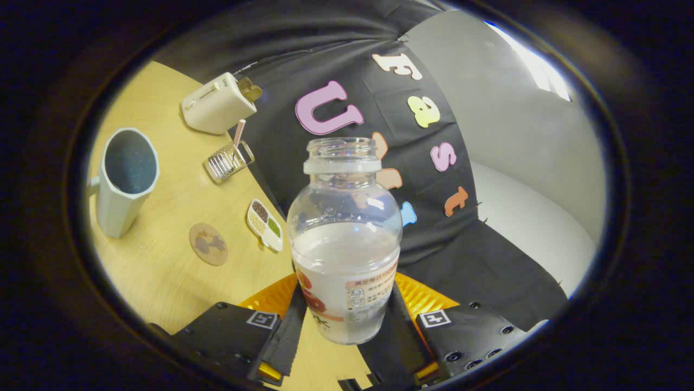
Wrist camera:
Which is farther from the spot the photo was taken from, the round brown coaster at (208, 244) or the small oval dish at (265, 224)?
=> the small oval dish
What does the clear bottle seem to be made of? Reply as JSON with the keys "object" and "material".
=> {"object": "bottle", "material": "plastic"}
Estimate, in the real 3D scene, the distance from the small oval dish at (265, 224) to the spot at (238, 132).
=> 25.4 centimeters
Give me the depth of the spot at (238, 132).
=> 27.3 centimeters
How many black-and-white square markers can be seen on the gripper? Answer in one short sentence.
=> There are two square markers on the gripper.
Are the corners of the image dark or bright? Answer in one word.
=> Dark
